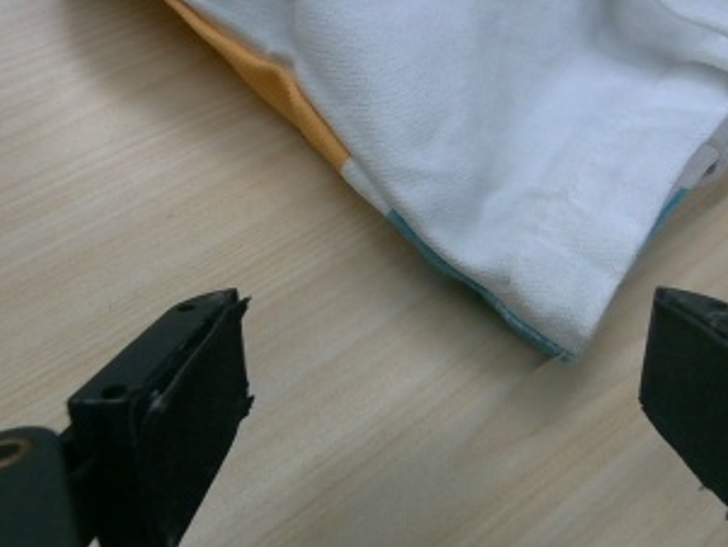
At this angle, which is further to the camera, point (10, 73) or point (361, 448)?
point (10, 73)

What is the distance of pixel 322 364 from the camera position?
160mm

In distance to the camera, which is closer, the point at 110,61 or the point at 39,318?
the point at 39,318

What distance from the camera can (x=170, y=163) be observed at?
20.2 cm

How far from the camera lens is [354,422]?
0.151 m

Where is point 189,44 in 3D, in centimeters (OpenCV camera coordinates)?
(-7.8, -10.3, 24.2)

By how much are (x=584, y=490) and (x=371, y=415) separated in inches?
2.46

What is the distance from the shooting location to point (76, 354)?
6.44 inches

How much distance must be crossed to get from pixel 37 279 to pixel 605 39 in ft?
0.735

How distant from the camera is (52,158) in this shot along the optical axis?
0.660 feet

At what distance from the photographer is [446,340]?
0.164 metres

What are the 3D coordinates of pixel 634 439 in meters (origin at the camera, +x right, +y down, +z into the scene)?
(0.079, 0.048, 0.146)

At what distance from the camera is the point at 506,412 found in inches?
5.96

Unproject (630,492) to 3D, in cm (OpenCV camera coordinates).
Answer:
(7.4, 6.1, 13.9)

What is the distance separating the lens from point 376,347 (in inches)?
6.42

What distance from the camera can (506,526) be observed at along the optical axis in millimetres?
135

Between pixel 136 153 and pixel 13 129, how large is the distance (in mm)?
49

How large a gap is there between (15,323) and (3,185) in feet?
0.188

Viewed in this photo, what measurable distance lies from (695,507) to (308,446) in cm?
10.8

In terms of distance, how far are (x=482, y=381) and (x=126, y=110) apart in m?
0.174

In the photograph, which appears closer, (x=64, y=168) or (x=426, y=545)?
(x=426, y=545)
